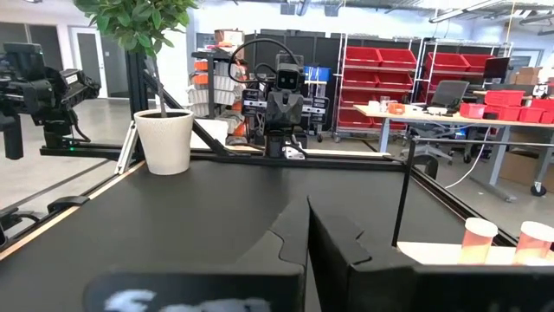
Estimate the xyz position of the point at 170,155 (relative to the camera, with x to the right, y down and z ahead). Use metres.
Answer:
(-0.245, -0.005, 0.640)

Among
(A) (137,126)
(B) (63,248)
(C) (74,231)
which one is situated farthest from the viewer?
(A) (137,126)

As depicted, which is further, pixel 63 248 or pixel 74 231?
pixel 74 231

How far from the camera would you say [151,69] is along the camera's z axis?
0.69 metres

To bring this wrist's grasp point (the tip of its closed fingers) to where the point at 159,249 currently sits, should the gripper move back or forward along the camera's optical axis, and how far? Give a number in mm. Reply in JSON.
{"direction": "forward", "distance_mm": 284}

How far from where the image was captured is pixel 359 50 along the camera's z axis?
4.23m

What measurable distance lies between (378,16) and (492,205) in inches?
142.30

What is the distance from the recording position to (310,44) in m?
4.43

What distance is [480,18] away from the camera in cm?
455.1

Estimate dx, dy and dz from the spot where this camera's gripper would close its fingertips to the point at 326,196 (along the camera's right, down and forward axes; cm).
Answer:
(9.2, 6.3, 48.0)

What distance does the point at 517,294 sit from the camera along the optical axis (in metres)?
0.04

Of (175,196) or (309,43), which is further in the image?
(309,43)

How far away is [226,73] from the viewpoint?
264.0 centimetres

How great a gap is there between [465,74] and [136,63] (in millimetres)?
4937

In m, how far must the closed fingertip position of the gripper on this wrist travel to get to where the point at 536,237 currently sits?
0.30

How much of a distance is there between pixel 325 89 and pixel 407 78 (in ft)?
4.13

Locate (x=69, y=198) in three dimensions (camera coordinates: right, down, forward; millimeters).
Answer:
(-384, 74, 509)

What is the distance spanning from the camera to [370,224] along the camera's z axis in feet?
1.60

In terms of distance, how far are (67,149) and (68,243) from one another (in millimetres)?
479

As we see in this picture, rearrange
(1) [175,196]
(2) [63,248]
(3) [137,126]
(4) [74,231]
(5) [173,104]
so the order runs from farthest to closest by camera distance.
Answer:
(5) [173,104], (3) [137,126], (1) [175,196], (4) [74,231], (2) [63,248]

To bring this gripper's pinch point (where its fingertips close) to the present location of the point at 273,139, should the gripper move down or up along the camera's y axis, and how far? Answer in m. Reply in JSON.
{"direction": "up", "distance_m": 0.068}

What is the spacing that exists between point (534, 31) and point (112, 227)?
6299 mm

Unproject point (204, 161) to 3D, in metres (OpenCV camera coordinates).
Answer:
(-0.197, 0.011, 0.753)

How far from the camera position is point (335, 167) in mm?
756

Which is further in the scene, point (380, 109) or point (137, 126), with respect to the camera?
point (380, 109)

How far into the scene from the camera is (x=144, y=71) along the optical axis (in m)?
0.68

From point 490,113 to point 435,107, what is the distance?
455mm
